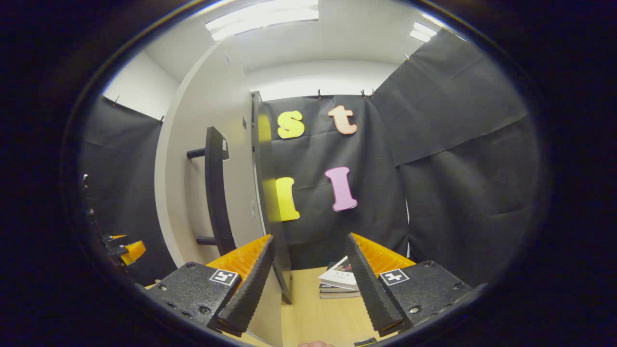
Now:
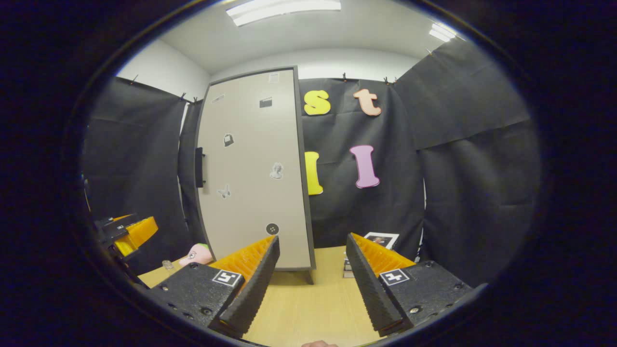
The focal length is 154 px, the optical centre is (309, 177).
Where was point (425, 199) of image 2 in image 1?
[408, 215]
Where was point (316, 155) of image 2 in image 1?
[291, 180]
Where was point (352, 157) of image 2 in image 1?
[327, 180]
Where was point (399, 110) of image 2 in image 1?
[376, 125]
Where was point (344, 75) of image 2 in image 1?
[319, 92]
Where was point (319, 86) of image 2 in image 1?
[293, 105]
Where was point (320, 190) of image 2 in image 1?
[297, 215]
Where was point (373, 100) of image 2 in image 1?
[348, 117]
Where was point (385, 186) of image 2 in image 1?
[363, 207]
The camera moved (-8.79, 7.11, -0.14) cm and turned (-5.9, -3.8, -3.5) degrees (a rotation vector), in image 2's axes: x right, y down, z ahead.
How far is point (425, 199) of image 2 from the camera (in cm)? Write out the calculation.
Same point in image 1: (408, 215)
Lens distortion: too large to triangulate
Depth by eye: about 76.9 cm
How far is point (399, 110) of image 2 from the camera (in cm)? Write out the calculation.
Same point in image 1: (376, 125)
Lens distortion: too large to triangulate
Depth by eye: about 87.9 cm
